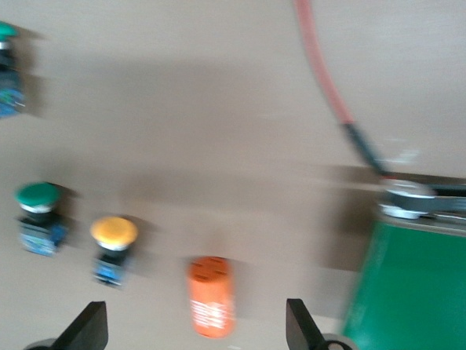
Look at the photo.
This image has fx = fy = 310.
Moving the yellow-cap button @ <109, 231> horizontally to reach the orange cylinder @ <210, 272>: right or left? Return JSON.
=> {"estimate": "right"}
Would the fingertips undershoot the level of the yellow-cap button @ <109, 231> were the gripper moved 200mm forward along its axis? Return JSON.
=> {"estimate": false}
